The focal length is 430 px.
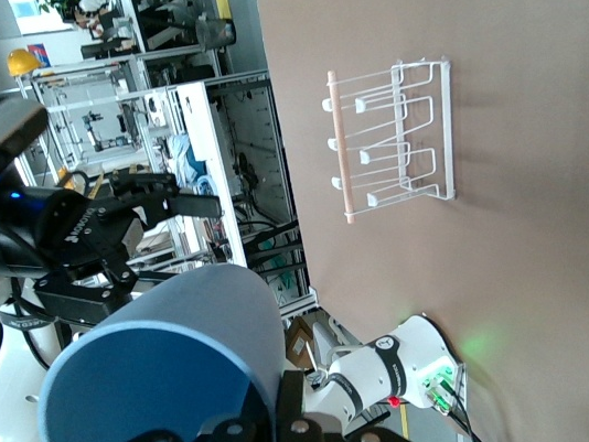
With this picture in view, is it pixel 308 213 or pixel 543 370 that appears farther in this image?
pixel 308 213

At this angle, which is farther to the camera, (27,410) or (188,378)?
(27,410)

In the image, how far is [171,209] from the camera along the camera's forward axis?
1.232 feet

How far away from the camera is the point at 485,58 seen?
62.0 centimetres

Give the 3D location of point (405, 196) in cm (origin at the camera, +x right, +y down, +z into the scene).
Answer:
(22.1, -4.8, 84.8)

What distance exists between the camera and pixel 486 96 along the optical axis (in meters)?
0.636

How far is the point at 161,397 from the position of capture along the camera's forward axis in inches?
7.02

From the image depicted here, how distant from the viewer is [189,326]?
0.420 ft

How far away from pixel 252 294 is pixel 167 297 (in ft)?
0.116

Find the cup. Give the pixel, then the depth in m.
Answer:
[159,380], 0.181 m

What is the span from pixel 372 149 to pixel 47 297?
792mm

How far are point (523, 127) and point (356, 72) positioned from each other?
437mm

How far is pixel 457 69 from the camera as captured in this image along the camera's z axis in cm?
67.6

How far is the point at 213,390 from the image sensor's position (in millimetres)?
190

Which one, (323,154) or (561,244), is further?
(323,154)

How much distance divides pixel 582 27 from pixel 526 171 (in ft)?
0.636

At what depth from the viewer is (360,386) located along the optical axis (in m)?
0.839

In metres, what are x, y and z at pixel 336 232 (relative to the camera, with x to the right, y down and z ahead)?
(0.127, 0.034, 1.275)
